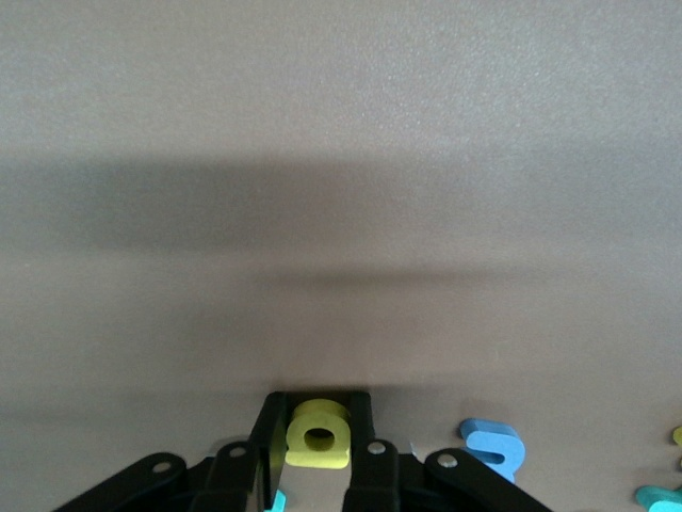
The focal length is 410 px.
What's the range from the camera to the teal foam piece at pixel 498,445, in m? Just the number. 0.155
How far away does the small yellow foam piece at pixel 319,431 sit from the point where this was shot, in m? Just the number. 0.156
